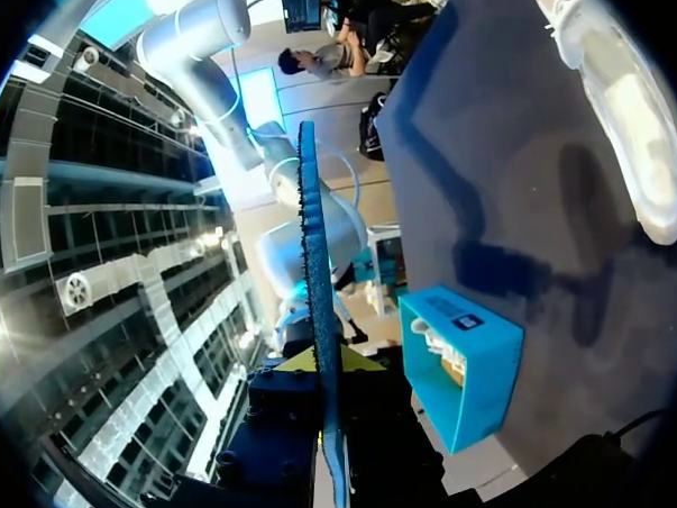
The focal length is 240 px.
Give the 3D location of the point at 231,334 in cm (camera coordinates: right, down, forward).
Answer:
(-322.8, 244.7, 642.3)

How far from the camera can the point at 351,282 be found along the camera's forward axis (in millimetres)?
1932

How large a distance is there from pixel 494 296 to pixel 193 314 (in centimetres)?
638.3

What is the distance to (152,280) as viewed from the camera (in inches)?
151.75

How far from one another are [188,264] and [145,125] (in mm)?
3932

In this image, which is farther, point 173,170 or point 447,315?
point 173,170

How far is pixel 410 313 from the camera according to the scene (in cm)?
65.1

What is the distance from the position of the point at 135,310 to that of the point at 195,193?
138.43 inches

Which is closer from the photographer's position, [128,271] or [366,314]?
[366,314]

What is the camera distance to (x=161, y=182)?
421.4 cm

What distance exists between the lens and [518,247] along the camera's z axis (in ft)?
1.07

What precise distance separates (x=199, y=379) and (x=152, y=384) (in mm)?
1558

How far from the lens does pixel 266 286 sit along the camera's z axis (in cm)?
250.8

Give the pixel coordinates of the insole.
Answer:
(316, 262)

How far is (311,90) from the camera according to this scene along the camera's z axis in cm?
165.9

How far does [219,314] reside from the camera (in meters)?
5.97

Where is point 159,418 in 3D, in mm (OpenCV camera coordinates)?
(-3759, 3518, 3024)

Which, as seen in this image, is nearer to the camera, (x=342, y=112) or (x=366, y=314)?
(x=342, y=112)
